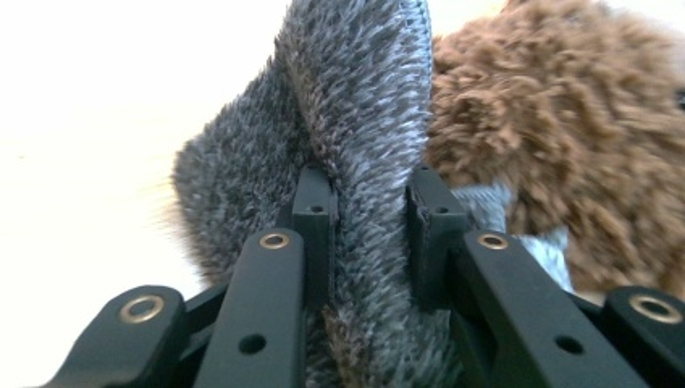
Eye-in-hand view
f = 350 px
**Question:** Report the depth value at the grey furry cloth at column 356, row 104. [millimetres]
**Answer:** 95 millimetres

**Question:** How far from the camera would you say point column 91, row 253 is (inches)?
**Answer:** 5.2 inches

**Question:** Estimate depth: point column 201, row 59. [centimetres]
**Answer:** 19.8 centimetres

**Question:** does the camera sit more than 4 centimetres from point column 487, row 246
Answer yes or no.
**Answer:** Yes

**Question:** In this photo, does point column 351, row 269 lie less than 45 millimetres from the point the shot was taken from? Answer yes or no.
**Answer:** No

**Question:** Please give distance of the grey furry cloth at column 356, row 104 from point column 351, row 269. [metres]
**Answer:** 0.044 metres

